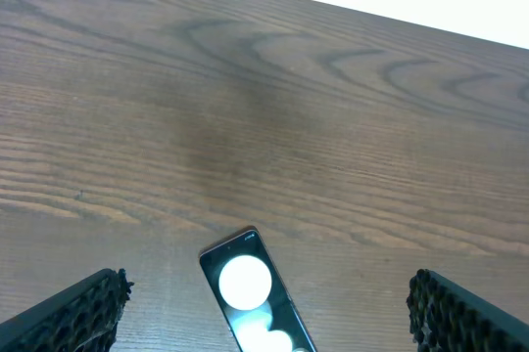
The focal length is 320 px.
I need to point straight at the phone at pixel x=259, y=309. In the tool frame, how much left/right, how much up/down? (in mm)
left: 10 mm, down: 202 mm

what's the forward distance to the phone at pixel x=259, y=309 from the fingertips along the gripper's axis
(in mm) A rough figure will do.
168 mm

